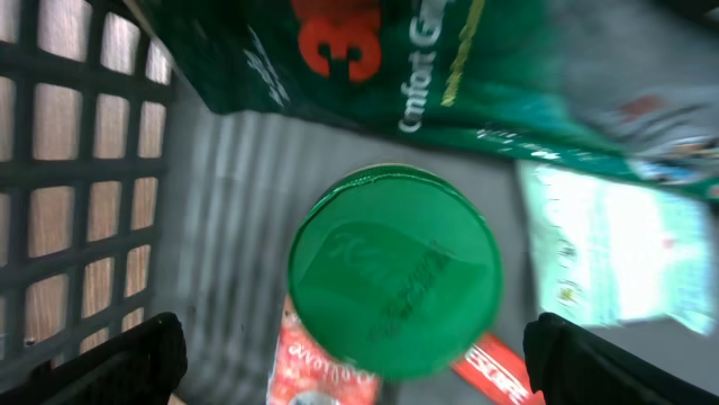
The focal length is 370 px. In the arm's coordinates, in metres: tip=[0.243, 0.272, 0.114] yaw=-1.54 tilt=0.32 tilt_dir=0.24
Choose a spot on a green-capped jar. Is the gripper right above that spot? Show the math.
Green-capped jar: at (396, 277)
Going straight down, the gripper lands at: (361, 305)
Gap right in the picture ≈ 0.010 m
Gap up in the picture ≈ 0.010 m
Picture right, in the arm's axes = (cos(yaw), sin(yaw)) = (cos(-1.54), sin(-1.54)) = (0.031, -1.000)
Picture up, in the arm's axes = (-sin(yaw), cos(yaw)) = (1.000, 0.031)
Move = gap right · picture right + gap up · picture up = 0.010 · (0.031, -1.000) + 0.010 · (1.000, 0.031) = (0.010, -0.010) m
Goal = tip + move = (0.243, 0.272) + (0.010, -0.010) = (0.253, 0.262) m
Distance to move = √(0.010² + (-0.010)²) = 0.014 m
Lined up (within 0.02 m)? 0.014 < 0.02, so yes
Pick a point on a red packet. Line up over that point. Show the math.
Red packet: at (490, 366)
Going straight down, the gripper lands at: (361, 305)
Gap right in the picture ≈ 0.064 m
Gap up in the picture ≈ -0.064 m
Picture right, in the arm's axes = (cos(yaw), sin(yaw)) = (cos(-1.54), sin(-1.54)) = (0.031, -1.000)
Picture up, in the arm's axes = (-sin(yaw), cos(yaw)) = (1.000, 0.031)
Move = gap right · picture right + gap up · picture up = 0.064 · (0.031, -1.000) + (-0.064) · (1.000, 0.031) = (-0.062, -0.066) m
Goal = tip + move = (0.243, 0.272) + (-0.062, -0.066) = (0.181, 0.206) m
Distance to move = √((-0.062)² + (-0.066)²) = 0.091 m
Lined up already (within 0.02 m)? 0.091 ≥ 0.02, so no
